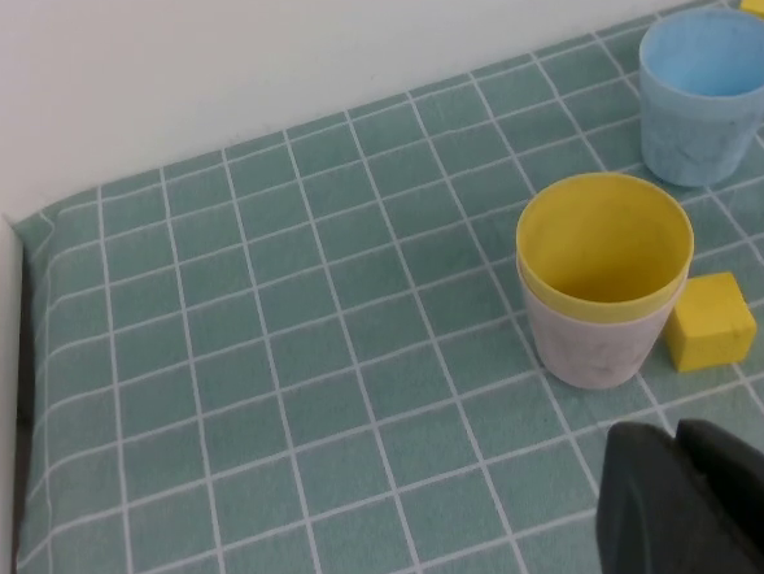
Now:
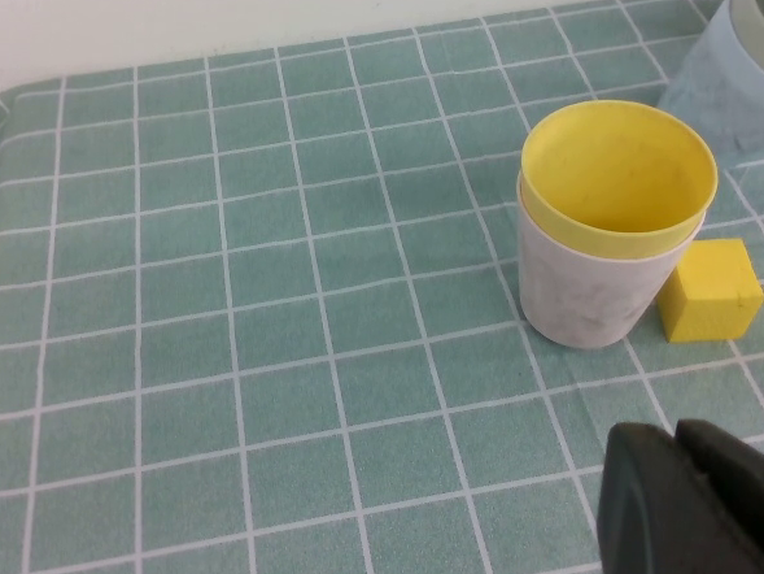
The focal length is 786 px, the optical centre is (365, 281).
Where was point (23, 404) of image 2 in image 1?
[112, 502]
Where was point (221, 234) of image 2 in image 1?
[260, 320]
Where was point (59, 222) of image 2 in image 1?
[115, 328]
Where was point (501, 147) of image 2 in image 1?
[503, 199]
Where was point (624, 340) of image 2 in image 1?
[637, 375]
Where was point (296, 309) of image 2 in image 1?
[337, 383]
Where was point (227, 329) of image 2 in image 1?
[278, 409]
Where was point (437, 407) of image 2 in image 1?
[475, 460]
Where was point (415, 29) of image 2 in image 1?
[409, 93]
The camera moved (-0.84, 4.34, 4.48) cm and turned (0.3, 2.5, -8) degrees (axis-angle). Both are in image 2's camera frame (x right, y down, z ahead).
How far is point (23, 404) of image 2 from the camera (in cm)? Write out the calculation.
In image 1: (112, 502)
Lens distortion: small
Corrected for the turn = (112, 502) rotated by (-0.3, -2.5, 8) degrees = (44, 470)
Disparity in y = 470 - 404 = 66 px
Pixels from centre = 470 - 281 = 189 px
Depth = (focal length * move down - pixels from centre * move ahead) / disparity = (786 * 4.34 - 189 * 4.48) / 66 = (3411.24 - 846.72) / 66 = 2564.52 / 66 = 38.9 cm
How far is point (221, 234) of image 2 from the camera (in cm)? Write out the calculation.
In image 1: (260, 320)
Lens distortion: small
Corrected for the turn = (260, 320) rotated by (-0.3, -2.5, 8) degrees = (220, 307)
Disparity in y = 307 - 234 = 73 px
Pixels from centre = 307 - 281 = 26 px
Depth = (focal length * move down - pixels from centre * move ahead) / disparity = (786 * 4.34 - 26 * 4.48) / 73 = (3411.24 - 116.48) / 73 = 3294.76 / 73 = 45.1 cm
